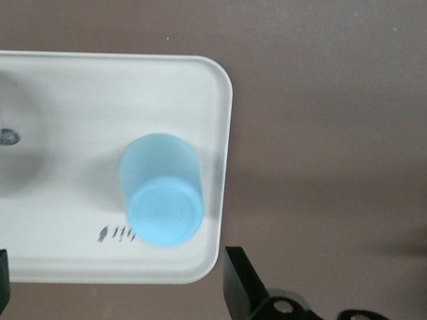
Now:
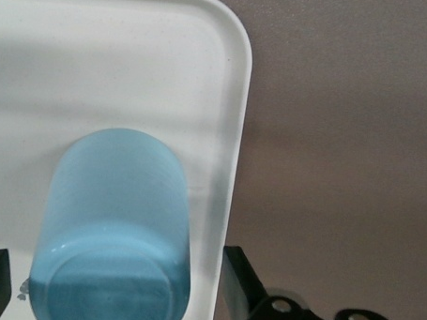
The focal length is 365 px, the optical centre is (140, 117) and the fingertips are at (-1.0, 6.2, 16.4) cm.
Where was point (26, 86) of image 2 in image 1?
[103, 112]
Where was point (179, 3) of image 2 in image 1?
[189, 61]
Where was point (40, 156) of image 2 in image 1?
[111, 151]
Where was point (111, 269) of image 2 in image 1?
[166, 197]
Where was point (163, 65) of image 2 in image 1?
[181, 96]
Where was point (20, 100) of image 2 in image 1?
[99, 120]
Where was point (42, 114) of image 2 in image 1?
[112, 127]
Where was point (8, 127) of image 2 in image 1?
[93, 135]
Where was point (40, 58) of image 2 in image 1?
[111, 95]
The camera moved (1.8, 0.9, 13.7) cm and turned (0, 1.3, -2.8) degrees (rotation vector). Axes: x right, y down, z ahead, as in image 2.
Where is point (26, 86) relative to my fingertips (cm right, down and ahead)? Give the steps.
Same point in image 1: (103, 112)
Lens distortion: small
Without the rotation = (103, 112) rotated by (0, -1.3, 2.8) degrees = (95, 110)
Disparity in x = 95 - 26 = 69 px
Pixels from centre = 95 - 140 = -45 px
Depth = (focal length × move right - pixels from centre × move ahead) / disparity = (365 × 1.8 - (-45) × 13.7) / 69 = (657 - (-616.5)) / 69 = 1273.5 / 69 = 18.5 cm
Right of the camera = (x - centre x) × depth / focal length = (26 - 140) × 18.5 / 365 = -5.8 cm
Down from the camera = (y - centre y) × depth / focal length = (86 - 117) × 18.5 / 365 = -1.6 cm
From the fingertips = (right, down, depth) - fingertips = (-5.8, -1.6, 18.5) - (-1.0, 6.2, 16.4) = (-4.8, -7.8, 2.1) cm
Between the fingers? no
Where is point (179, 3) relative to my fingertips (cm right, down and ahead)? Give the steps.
Same point in image 1: (189, 61)
Lens distortion: small
Without the rotation = (189, 61) rotated by (0, -1.3, 2.8) degrees = (183, 63)
Disparity in y = 63 - 3 = 60 px
Pixels from centre = 63 - 117 = -54 px
Depth = (focal length × move down - pixels from centre × move ahead) / disparity = (365 × 0.9 - (-54) × 13.7) / 60 = (328.5 - (-739.8)) / 60 = 1068.3 / 60 = 17.8 cm
Right of the camera = (x - centre x) × depth / focal length = (179 - 140) × 17.8 / 365 = 1.9 cm
Down from the camera = (y - centre y) × depth / focal length = (3 - 117) × 17.8 / 365 = -5.6 cm
From the fingertips = (right, down, depth) - fingertips = (1.9, -5.6, 17.8) - (-1.0, 6.2, 16.4) = (2.9, -11.8, 1.4) cm
Between the fingers? no
